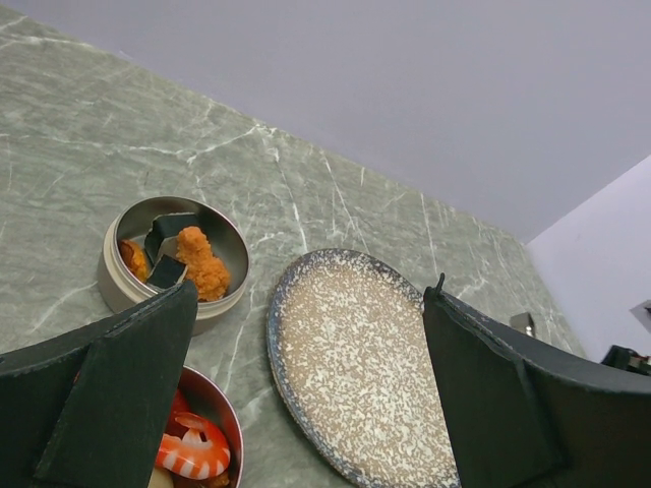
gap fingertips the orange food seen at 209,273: 8.1 inches
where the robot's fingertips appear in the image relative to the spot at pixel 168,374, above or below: above
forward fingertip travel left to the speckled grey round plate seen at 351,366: 3.2 inches
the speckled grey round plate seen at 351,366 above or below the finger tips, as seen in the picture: below
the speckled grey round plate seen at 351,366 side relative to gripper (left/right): right
